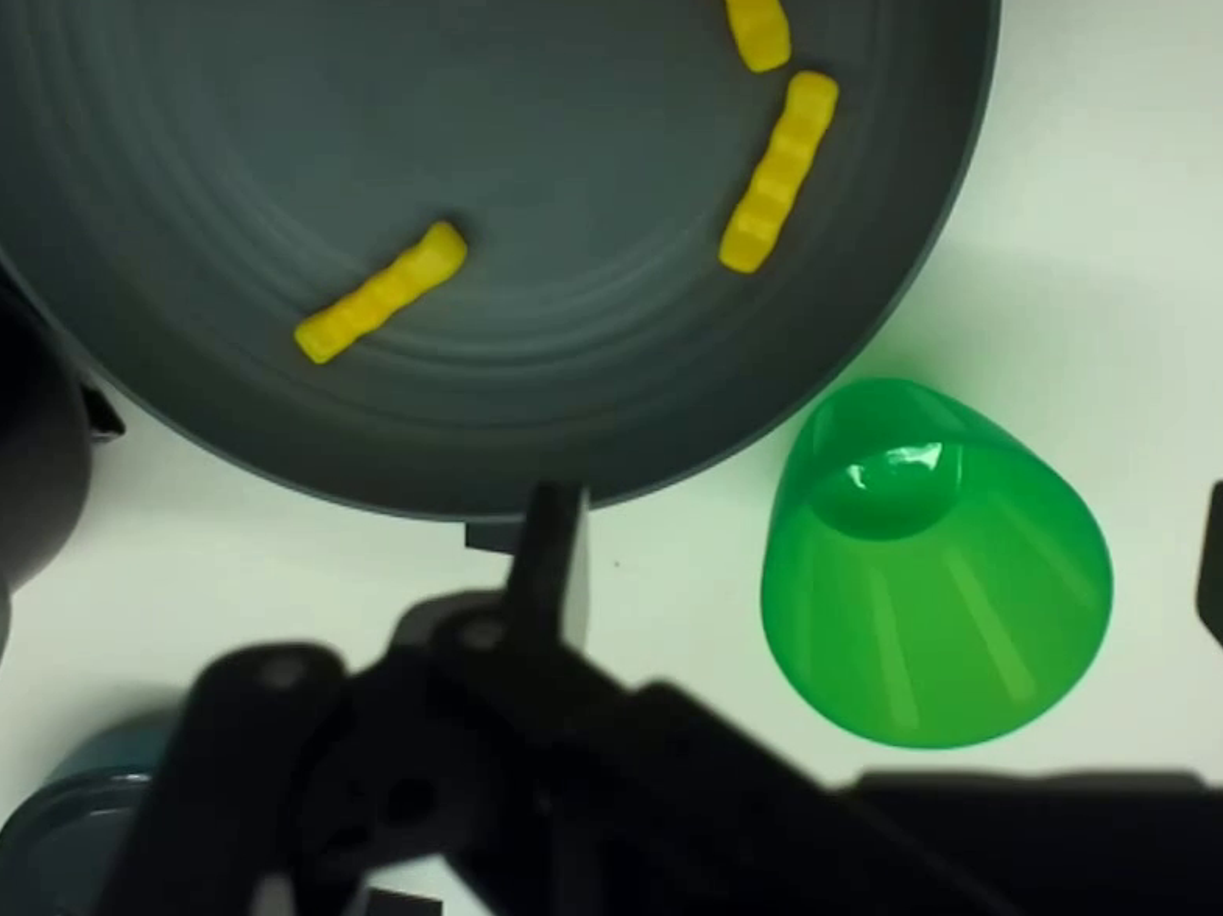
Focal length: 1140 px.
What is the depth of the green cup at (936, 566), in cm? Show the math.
Real span: about 8.1 cm
Edge pixels: (854, 732), (1004, 431)
Span in pixels = sqrt((1004 - 854)^2 + (732 - 431)^2) = 336 px
Depth = focal length * real span / span in pixels = 1140 * 8.1 / 336 = 27.5 cm
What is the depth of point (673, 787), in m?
0.09
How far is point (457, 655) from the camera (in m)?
0.11
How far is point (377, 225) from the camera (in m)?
0.30
